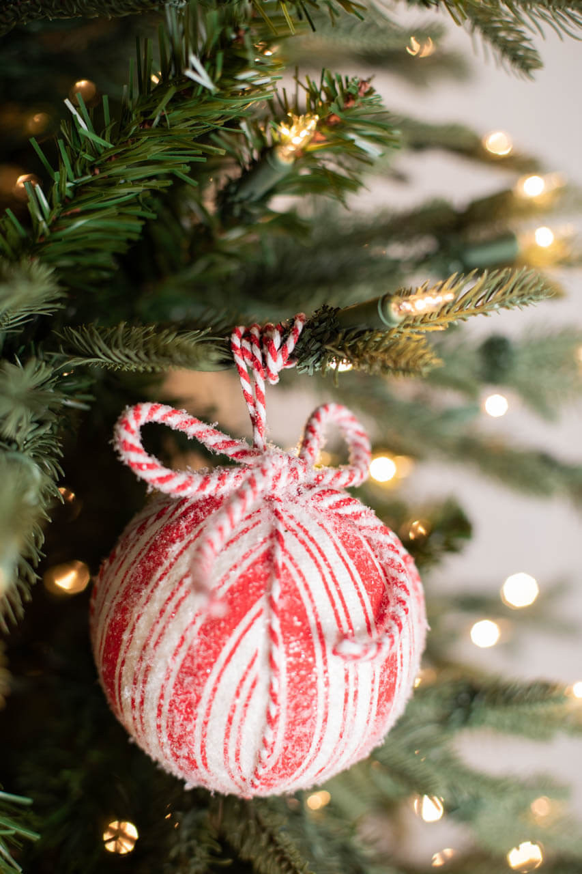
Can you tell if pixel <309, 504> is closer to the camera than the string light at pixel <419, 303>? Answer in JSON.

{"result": false}

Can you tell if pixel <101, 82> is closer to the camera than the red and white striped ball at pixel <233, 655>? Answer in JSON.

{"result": false}

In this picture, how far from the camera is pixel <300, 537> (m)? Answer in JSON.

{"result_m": 0.214}

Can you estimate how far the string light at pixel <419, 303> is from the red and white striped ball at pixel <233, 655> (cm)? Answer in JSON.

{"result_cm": 10.0}

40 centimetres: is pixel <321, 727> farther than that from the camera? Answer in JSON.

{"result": false}

